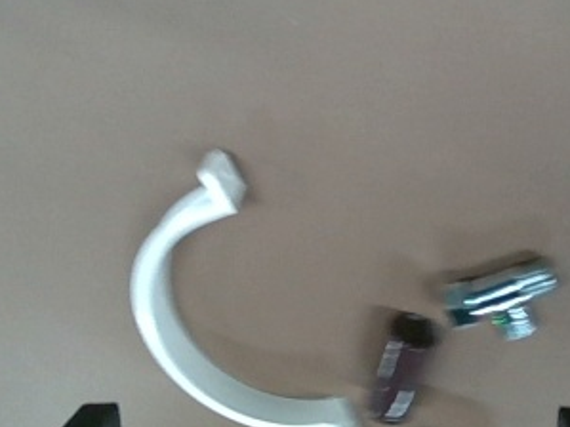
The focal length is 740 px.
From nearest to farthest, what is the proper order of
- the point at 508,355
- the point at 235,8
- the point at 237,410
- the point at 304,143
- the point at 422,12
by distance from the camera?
the point at 422,12 → the point at 235,8 → the point at 304,143 → the point at 508,355 → the point at 237,410

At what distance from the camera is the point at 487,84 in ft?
1.13

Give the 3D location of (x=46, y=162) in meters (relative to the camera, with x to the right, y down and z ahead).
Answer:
(-0.133, -0.029, 0.438)

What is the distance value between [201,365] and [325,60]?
0.21m

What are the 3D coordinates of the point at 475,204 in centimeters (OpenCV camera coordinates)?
(9.9, -0.4, 37.7)

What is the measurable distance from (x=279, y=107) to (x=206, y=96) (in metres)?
0.04

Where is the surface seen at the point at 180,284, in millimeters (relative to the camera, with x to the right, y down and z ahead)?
(-61, 42, 455)

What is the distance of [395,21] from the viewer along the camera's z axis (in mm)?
343

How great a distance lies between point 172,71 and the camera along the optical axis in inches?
15.31

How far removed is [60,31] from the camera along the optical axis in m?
0.40

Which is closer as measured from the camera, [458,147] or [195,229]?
[458,147]

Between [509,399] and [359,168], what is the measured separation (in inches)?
6.65

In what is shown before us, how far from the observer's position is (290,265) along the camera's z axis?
0.43m

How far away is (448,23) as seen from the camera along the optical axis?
33.6cm

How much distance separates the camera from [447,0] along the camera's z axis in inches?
13.05

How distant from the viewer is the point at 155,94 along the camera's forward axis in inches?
15.66

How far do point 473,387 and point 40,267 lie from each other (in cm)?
27.2

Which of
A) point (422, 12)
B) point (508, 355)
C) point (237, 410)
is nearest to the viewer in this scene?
point (422, 12)

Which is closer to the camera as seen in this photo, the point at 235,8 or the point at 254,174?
the point at 235,8

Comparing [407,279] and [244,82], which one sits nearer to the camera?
[244,82]

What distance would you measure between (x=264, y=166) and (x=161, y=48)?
3.17 inches

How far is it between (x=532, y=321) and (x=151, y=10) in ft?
0.86

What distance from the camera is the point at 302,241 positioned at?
416 mm
